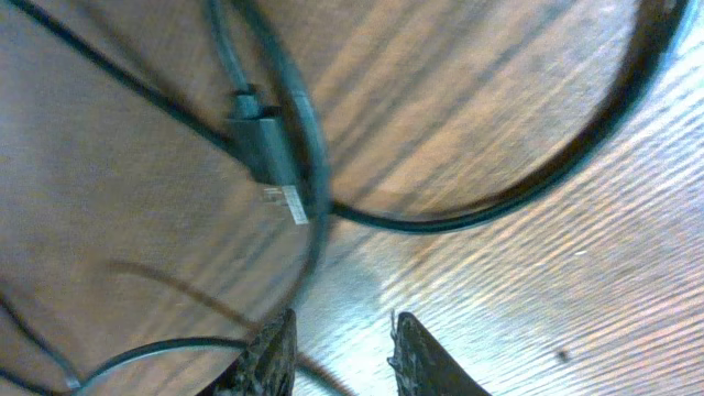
Q: Is pixel (132, 320) or is pixel (65, 349) the farther one from the camera? Reply in plain English.
A: Pixel (65, 349) is deeper.
Q: How far are pixel (132, 320) and pixel (26, 325) from each other? No need to be exact. Reply in plain English.
A: Just about 8 centimetres.
Q: Tell me whether pixel (169, 174) is closer to the camera than pixel (421, 336). Return a boolean.
A: false
Q: Check: pixel (348, 242) nearer than 13 centimetres to camera? Return a boolean.
A: true
Q: Pixel (372, 146) — depth? No need to be exact. Reply in plain English.
A: Its depth is about 9 centimetres.
Q: please estimate depth for pixel (26, 325)
No need to be exact. Reply in plain English.
A: Its depth is about 18 centimetres.
